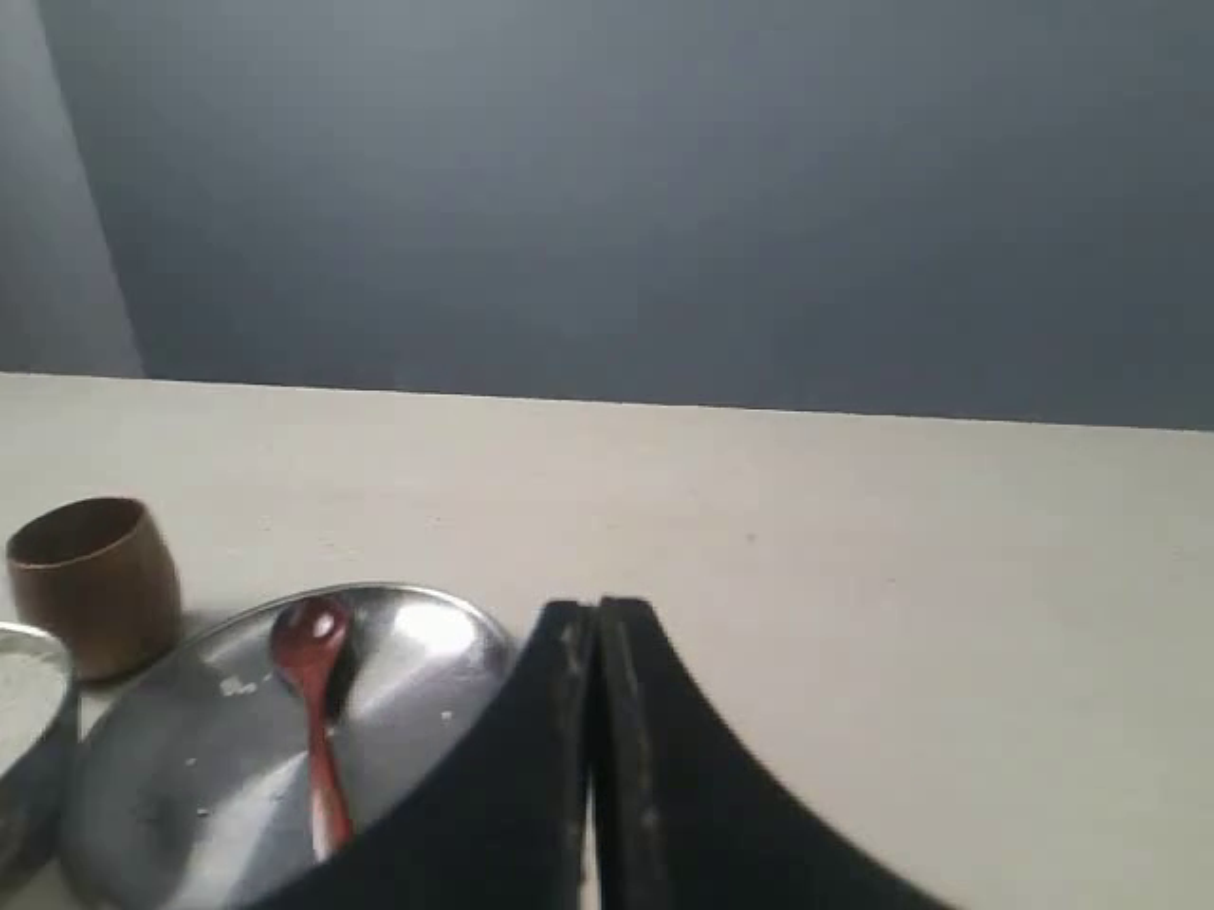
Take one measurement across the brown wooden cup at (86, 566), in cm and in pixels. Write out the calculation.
Real span ≈ 9.4 cm
Edges: (59, 508), (133, 667)
Span in pixels = √((133 − 59)² + (667 − 508)²) = 175 px
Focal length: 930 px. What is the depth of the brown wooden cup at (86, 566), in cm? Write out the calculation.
Depth = focal length × real span ÷ span in pixels = 930 × 9.4 ÷ 175 = 50.0 cm
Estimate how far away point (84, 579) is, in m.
0.46
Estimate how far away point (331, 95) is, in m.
0.93
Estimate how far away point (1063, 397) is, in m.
0.89
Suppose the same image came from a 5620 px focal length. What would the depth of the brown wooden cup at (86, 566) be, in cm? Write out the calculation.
Depth = focal length × real span ÷ span in pixels = 5620 × 9.4 ÷ 175 = 301.9 cm
